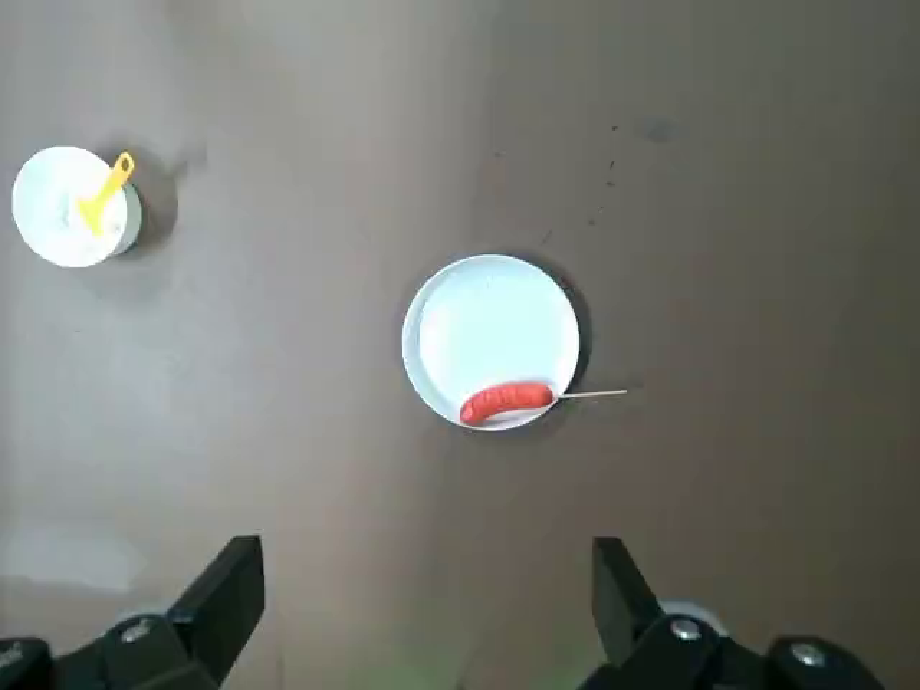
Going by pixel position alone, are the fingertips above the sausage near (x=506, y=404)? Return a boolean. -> False.
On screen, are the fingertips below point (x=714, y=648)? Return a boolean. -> False.
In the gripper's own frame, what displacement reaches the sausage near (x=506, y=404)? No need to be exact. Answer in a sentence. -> Using the gripper's own axes, the move from the fingertips to the sausage near (x=506, y=404) is 5 centimeters right, 5 centimeters down and 42 centimeters forward.
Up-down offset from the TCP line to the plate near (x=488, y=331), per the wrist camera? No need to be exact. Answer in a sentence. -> Aligning the fingers with the plate near (x=488, y=331), as seen in the wrist camera, takes a vertical move of 2 centimeters up.
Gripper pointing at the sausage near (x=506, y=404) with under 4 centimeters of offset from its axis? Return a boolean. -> False
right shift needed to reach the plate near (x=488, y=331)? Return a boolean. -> True
